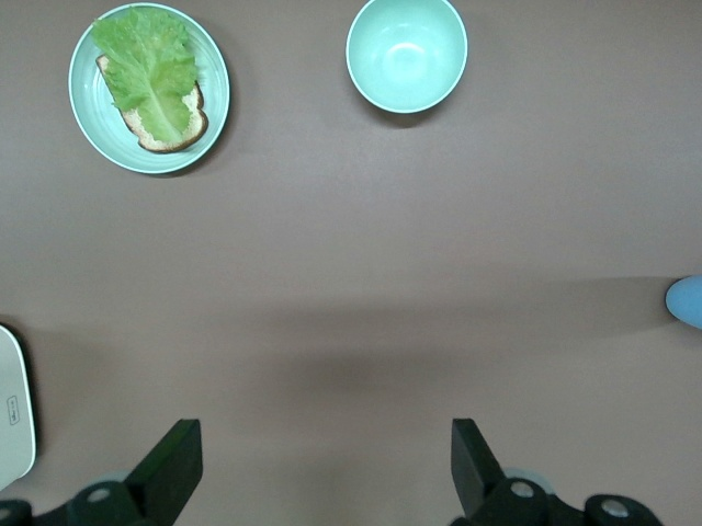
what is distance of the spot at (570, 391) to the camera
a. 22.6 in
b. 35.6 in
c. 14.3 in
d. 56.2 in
a
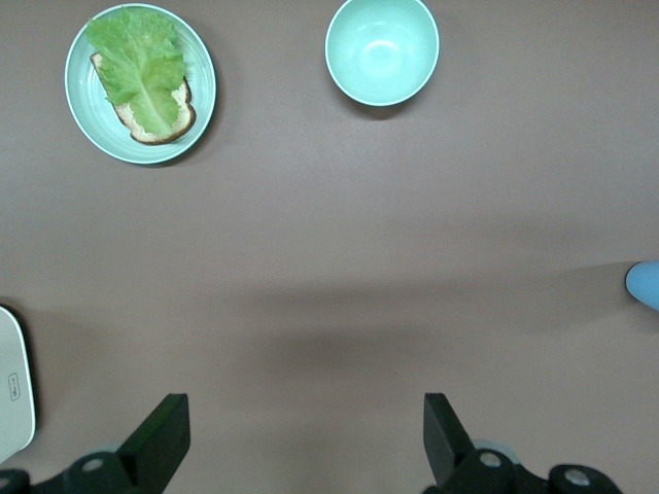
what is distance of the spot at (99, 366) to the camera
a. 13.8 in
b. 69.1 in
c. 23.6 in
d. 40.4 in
c
